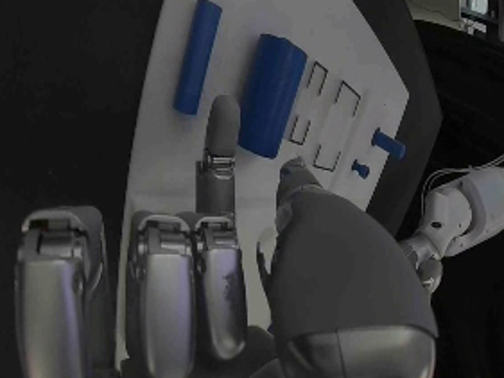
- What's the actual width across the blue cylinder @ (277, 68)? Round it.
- 3 cm
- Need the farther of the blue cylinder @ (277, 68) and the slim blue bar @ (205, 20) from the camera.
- The blue cylinder
